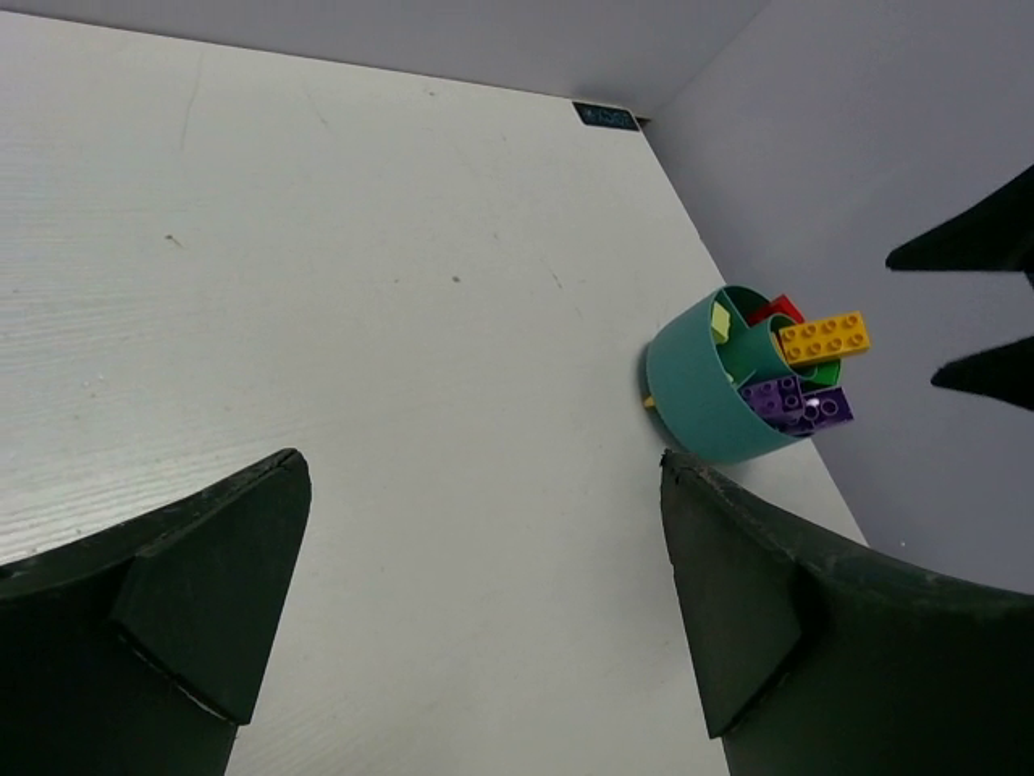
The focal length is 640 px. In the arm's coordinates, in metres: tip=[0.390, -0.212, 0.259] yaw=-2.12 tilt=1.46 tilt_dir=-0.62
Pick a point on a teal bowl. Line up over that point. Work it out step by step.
Teal bowl: at (698, 403)
Where the gripper would land: (232, 636)
Gap right in the picture: about 0.304 m
Gap up in the picture: about 0.204 m
Picture right, in the arm's axes = (cos(yaw), sin(yaw)) = (cos(-2.12), sin(-2.12)) = (-0.522, -0.853)
Picture up, in the arm's axes = (-sin(yaw), cos(yaw)) = (0.853, -0.522)
Move = gap right * picture right + gap up * picture up = 0.304 * (-0.522, -0.853) + 0.204 * (0.853, -0.522) = (0.015, -0.366) m
Target = tip + move = (0.390, -0.212) + (0.015, -0.366) = (0.405, -0.578) m
Length of the move = sqrt(0.015^2 + (-0.366)^2) = 0.366 m
Lined up before moving (within 0.02 m)? 0.366 >= 0.02, so no
